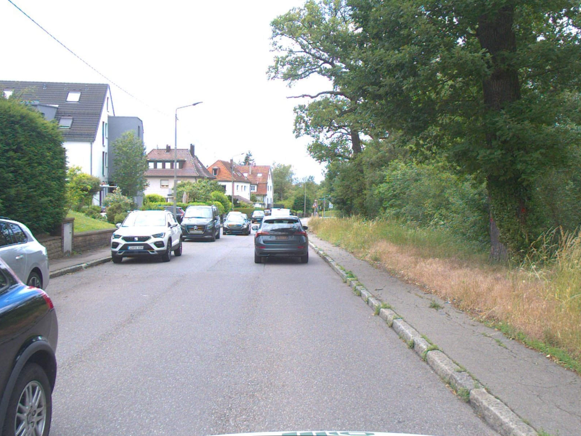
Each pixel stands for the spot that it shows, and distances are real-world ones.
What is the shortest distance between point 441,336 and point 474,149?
30.6 feet

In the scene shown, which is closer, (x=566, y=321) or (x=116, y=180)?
(x=566, y=321)

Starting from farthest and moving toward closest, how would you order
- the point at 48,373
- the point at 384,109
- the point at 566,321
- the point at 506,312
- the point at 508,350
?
the point at 384,109
the point at 506,312
the point at 566,321
the point at 508,350
the point at 48,373

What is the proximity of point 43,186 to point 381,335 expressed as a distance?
12763 millimetres

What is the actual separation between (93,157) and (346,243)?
3798cm

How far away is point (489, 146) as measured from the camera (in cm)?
1456

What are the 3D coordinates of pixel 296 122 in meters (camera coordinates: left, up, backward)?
(-0.51, 7.58, -48.90)

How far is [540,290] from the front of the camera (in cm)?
865

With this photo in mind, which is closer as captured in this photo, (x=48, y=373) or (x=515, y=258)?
(x=48, y=373)

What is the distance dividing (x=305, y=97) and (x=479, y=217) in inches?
1134

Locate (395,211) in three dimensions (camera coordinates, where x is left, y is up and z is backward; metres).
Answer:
(-6.10, 0.37, -34.01)

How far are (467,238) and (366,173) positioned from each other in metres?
28.2

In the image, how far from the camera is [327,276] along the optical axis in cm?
1543

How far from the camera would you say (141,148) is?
2349 inches

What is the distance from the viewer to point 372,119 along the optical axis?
13.9m

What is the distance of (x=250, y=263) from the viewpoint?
19.4 metres

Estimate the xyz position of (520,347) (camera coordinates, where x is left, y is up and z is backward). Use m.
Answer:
(-2.64, -1.42, -6.70)

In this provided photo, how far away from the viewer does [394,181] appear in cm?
3499

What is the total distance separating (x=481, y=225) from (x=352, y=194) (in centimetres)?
2915

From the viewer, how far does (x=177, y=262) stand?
19650 mm

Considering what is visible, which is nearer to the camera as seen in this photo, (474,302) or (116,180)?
(474,302)

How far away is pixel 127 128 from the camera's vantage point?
203 feet

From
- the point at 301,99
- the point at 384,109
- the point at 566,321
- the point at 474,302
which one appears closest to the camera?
the point at 566,321
